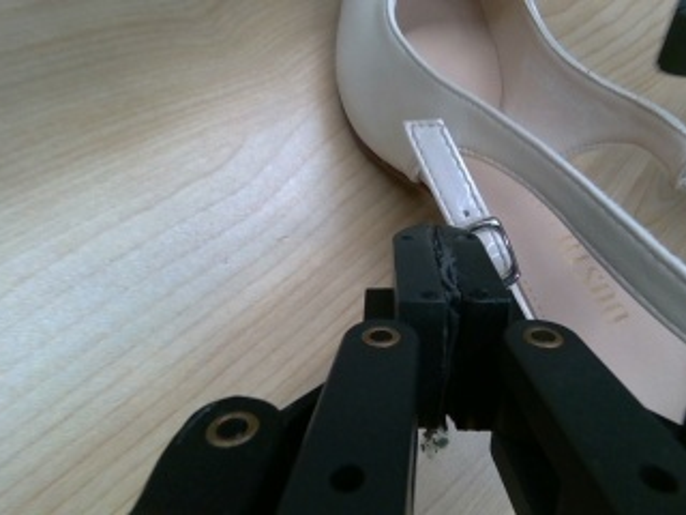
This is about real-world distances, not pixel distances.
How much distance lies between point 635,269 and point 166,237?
0.130 meters

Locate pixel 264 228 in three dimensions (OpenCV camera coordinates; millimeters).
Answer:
(-26, -10, 160)

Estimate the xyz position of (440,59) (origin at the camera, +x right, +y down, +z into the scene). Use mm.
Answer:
(43, -87, 200)

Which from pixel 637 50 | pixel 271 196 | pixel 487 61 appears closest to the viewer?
pixel 271 196

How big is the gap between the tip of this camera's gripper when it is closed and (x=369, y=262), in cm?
6.0

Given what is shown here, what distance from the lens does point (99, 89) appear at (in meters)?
0.155

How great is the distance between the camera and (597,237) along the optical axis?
10.2 centimetres

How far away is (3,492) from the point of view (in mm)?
123

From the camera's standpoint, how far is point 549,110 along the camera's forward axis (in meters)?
0.179

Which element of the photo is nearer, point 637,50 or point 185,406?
point 185,406

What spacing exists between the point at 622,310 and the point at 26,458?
0.223 meters

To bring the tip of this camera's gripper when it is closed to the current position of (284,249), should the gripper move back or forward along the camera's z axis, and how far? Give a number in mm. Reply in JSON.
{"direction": "forward", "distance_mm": 50}

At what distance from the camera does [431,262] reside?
0.303ft

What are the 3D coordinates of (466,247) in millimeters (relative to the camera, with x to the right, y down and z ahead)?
(26, -2, 97)

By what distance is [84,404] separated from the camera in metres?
0.132

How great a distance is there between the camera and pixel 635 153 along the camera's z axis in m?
0.233

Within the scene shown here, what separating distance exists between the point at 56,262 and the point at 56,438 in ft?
0.156

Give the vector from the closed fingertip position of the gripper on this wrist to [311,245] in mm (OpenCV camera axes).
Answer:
(-31, -6, 54)

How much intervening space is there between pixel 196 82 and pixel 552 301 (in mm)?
163

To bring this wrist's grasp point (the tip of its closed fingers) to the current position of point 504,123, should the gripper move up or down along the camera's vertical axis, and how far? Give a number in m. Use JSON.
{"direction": "up", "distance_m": 0.037}

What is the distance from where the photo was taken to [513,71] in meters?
0.193

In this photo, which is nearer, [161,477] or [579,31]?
[161,477]

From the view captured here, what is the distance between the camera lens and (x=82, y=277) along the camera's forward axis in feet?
0.459

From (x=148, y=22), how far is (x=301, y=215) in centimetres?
8.4

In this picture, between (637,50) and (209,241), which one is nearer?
(209,241)

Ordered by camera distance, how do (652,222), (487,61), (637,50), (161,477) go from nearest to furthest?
(161,477), (487,61), (652,222), (637,50)

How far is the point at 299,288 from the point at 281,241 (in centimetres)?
1.7
